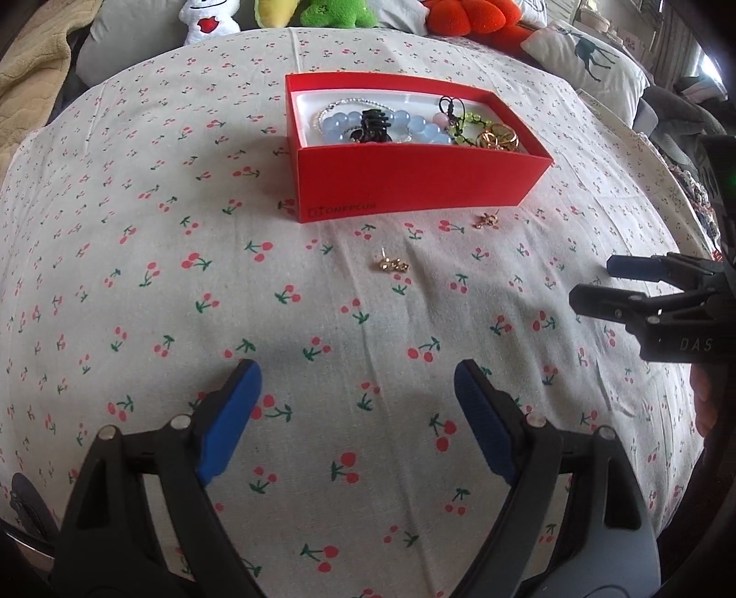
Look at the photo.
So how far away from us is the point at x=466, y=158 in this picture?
14.2 centimeters
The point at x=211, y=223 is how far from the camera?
14.9 centimeters
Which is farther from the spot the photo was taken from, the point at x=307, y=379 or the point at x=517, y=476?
the point at x=307, y=379
